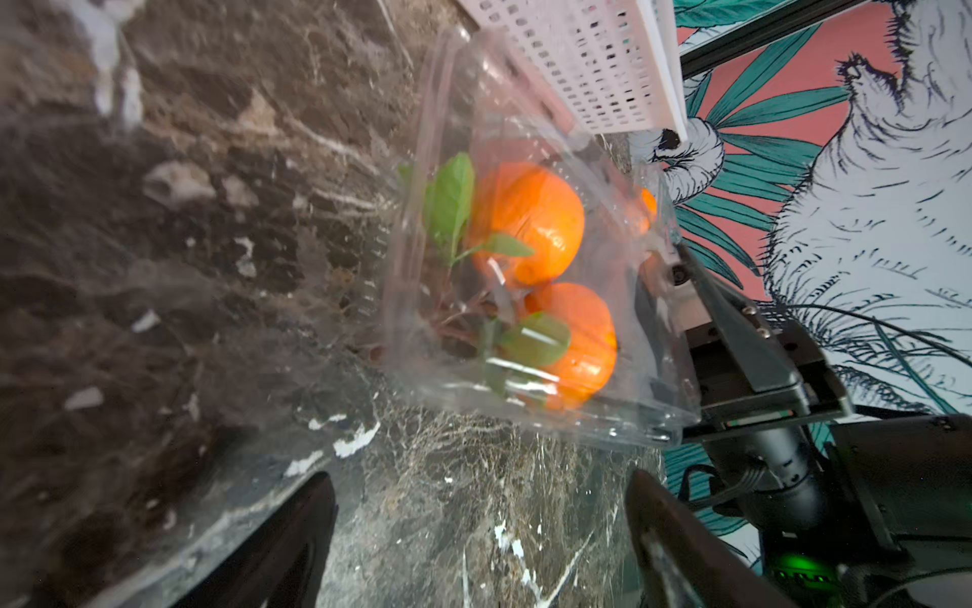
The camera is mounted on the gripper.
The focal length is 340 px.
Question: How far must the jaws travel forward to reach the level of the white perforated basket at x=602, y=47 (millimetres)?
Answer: ~213 millimetres

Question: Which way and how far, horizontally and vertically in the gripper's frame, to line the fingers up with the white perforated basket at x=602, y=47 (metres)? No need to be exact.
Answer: Right 0.08 metres, up 0.12 metres

